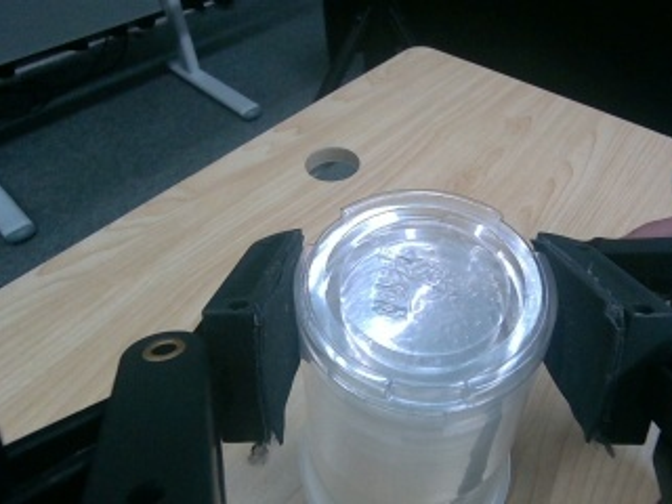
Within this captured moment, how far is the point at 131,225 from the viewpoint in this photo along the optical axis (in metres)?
0.38

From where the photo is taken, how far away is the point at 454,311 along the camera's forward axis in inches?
3.45

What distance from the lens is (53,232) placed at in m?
1.23

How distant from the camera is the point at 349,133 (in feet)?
1.48

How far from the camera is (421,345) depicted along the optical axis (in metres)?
0.08

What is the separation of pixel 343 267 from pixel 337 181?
0.32 meters

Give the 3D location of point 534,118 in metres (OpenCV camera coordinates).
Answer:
(0.207, -0.139, 0.457)

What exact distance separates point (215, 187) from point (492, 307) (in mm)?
354

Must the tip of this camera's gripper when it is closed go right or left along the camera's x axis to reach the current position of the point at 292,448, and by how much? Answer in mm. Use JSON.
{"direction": "left", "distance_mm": 43}

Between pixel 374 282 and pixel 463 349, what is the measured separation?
23 mm

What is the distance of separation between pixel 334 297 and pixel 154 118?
5.391ft

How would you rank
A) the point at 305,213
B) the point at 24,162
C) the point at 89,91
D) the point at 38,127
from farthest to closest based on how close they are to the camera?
1. the point at 89,91
2. the point at 38,127
3. the point at 24,162
4. the point at 305,213

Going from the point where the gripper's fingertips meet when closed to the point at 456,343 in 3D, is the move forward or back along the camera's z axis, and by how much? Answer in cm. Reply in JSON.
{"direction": "back", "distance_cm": 2.9}

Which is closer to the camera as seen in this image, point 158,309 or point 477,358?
point 477,358

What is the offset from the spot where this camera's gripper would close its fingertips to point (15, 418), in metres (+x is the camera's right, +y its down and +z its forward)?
(-0.204, 0.089, 0.168)

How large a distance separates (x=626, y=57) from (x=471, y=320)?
1141 mm

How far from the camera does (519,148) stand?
0.42 m

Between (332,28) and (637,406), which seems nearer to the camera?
(637,406)

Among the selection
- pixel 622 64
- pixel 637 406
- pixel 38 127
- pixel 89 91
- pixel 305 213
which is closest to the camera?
pixel 637 406

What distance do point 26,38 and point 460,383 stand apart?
1.67 meters

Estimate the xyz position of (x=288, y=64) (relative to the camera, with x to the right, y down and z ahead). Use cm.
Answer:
(-17.7, -72.2, 177.1)

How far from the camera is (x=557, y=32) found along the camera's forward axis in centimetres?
102.7

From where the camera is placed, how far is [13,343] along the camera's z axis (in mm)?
315

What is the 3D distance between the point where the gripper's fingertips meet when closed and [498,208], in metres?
0.29

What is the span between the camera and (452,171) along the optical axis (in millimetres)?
407

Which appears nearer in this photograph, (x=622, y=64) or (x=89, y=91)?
(x=622, y=64)

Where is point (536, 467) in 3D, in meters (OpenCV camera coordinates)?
(0.110, 0.118, 0.240)
